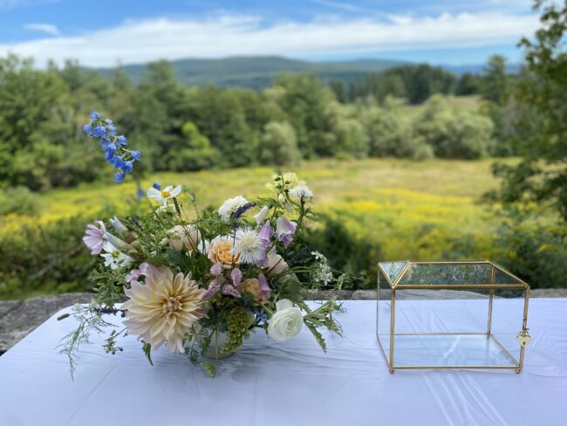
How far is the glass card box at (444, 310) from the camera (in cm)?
114.2
